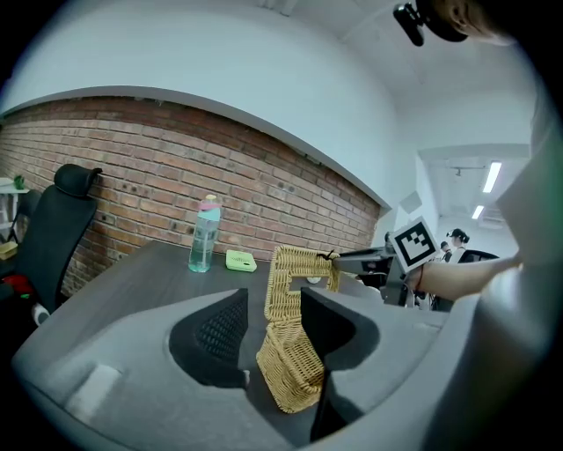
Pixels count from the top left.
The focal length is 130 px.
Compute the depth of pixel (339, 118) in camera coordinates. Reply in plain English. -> The z-distance from the camera to pixel (339, 118) is 0.686 m.
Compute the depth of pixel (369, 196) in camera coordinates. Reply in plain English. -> The z-distance from the camera to pixel (369, 196) is 1.112 m.
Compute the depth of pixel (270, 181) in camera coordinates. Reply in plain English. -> The z-distance from the camera to pixel (270, 181) is 0.713 m.
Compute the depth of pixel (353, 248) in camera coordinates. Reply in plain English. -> The z-distance from the camera to pixel (353, 248) is 1.100 m.
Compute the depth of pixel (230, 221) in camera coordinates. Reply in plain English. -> The z-distance from the camera to pixel (230, 221) is 0.655 m.
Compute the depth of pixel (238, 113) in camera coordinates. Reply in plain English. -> The z-distance from the camera to pixel (238, 113) is 0.489 m.
